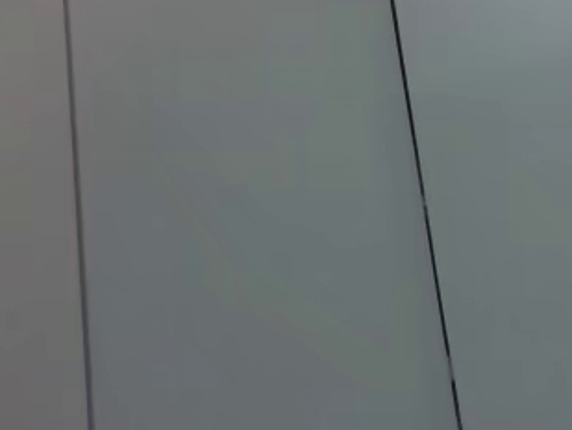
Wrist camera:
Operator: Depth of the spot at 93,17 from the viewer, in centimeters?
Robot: 67.9
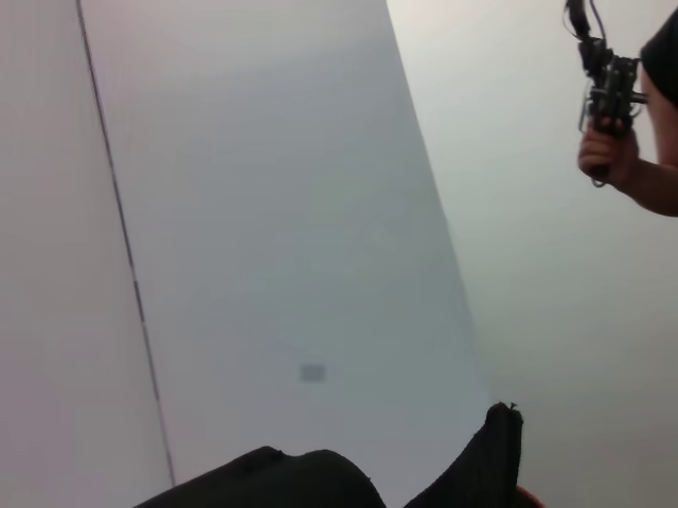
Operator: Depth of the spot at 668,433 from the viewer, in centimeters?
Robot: 135.0
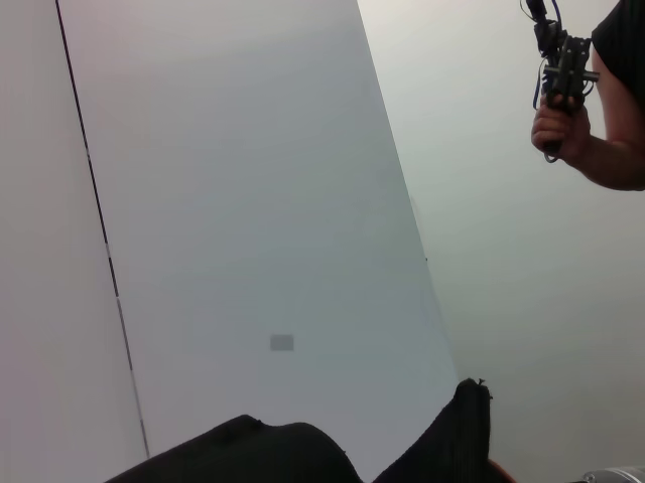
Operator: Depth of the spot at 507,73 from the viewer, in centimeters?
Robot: 153.8
